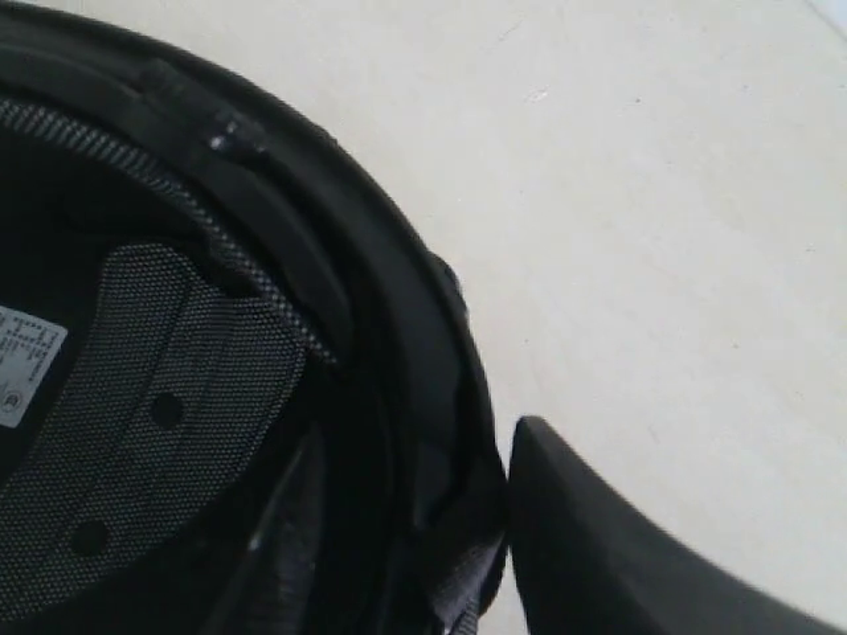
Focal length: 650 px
Would the white label at <25, 365> remain out ahead of the end effector after it moves 2 inches forward?
Yes.

Q: lateral offset of the white label at <25, 365> from the end effector's fingertips. Measure in inches.
My estimate is 5.3 inches to the left.

